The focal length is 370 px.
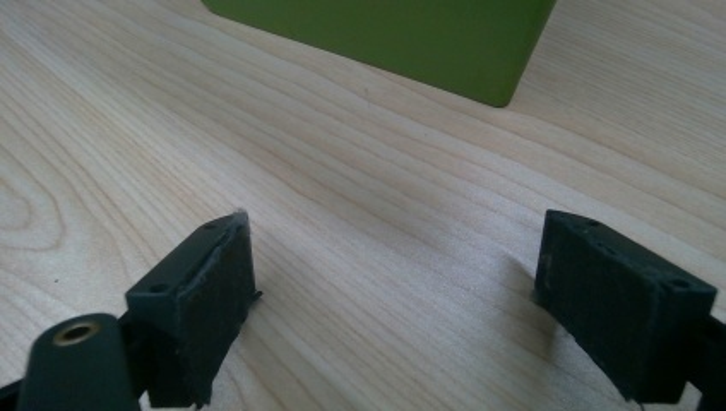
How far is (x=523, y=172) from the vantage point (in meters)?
0.161

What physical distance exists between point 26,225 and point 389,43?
17.9cm

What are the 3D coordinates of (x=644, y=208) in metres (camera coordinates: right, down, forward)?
(0.115, 0.001, 0.150)

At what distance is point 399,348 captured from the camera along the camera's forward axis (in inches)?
5.05

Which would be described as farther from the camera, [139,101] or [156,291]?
[139,101]

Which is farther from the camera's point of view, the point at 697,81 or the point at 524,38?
the point at 697,81

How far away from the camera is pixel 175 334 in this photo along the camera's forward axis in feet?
0.214

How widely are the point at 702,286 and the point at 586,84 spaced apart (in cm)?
15.2

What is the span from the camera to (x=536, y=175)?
0.524 feet

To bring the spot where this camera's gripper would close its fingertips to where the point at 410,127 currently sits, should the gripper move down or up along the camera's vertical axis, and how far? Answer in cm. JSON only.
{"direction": "up", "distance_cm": 4.3}

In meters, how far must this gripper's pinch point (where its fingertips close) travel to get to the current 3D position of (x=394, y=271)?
0.035

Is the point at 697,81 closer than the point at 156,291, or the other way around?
the point at 156,291

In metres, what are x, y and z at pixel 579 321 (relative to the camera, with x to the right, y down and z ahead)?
(0.050, 0.027, 0.086)

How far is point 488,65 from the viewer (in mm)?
161

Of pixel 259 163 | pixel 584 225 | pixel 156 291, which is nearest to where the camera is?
pixel 156 291

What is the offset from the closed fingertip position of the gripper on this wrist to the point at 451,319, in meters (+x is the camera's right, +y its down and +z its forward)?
(0.023, 0.034, 0.020)

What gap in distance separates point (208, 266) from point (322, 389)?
0.231 feet

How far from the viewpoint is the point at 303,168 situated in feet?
0.545

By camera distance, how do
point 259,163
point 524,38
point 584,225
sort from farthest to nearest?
1. point 259,163
2. point 524,38
3. point 584,225

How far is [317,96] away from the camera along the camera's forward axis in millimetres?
187

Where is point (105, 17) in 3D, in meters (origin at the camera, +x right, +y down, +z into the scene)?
(-0.156, -0.114, 0.225)

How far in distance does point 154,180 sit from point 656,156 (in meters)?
0.222

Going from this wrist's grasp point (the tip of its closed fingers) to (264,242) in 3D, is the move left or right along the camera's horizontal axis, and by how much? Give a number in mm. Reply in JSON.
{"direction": "left", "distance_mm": 48}

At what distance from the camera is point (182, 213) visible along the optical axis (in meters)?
0.158

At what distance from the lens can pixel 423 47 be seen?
6.66 inches

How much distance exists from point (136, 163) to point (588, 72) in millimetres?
226

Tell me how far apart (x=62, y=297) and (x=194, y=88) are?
4.44 inches
